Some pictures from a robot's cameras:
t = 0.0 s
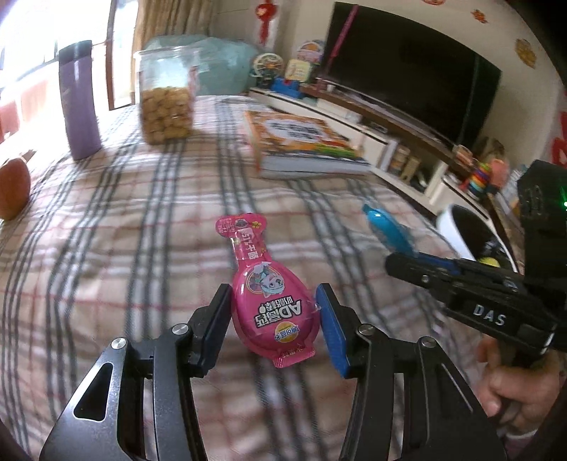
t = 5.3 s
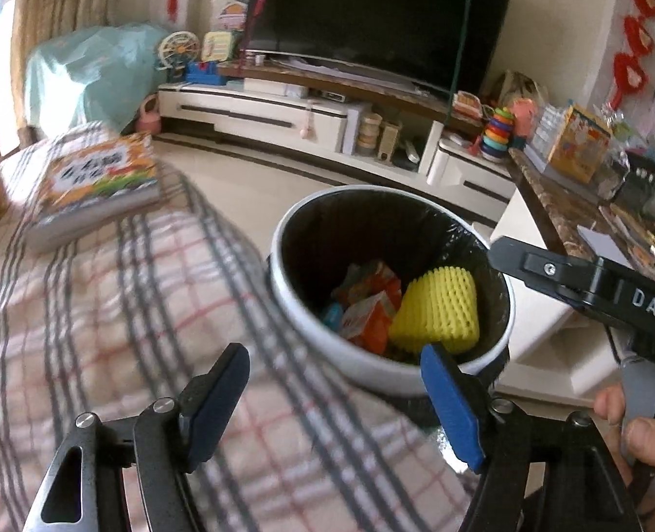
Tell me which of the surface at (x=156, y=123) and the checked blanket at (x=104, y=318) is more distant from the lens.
the surface at (x=156, y=123)
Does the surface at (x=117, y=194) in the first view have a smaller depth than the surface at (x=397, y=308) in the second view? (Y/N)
Y
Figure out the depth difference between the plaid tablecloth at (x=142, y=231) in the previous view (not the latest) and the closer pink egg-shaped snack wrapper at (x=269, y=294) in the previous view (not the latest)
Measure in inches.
2.3 inches
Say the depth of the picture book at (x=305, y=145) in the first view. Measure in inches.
10.9 inches
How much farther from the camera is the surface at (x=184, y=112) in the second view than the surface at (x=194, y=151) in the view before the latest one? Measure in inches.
43.9 inches
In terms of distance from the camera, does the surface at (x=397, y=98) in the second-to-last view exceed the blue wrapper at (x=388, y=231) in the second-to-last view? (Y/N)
Y
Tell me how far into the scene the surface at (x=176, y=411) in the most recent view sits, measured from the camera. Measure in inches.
2.6 inches
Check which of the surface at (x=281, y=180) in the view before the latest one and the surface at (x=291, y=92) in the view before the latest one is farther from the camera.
the surface at (x=291, y=92) in the view before the latest one
